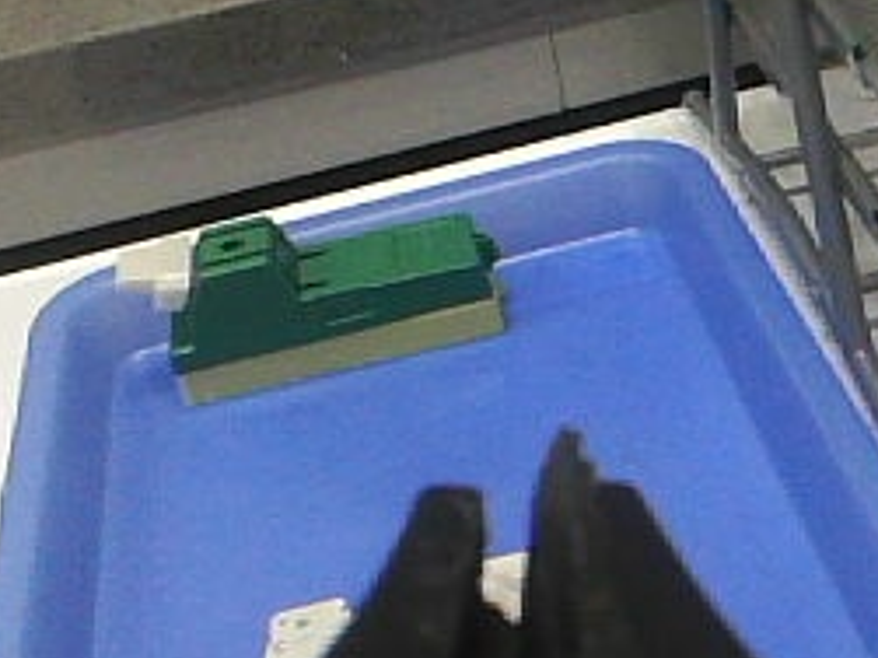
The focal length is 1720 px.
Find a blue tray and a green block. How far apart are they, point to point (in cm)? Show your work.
Blue tray: pixel (169, 523), depth ≈ 55.6 cm
Green block: pixel (278, 313), depth ≈ 60.0 cm
Offset in the image plane ≈ 7.1 cm
Depth offset = 60.0 - 55.6 = 4.4 cm
Distance = √(offset in the image plane² + depth offset²) = √(7.1² + 4.4²) = 8.4 cm
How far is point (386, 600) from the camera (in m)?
0.093
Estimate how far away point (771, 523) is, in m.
0.501
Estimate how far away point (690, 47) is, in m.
0.743
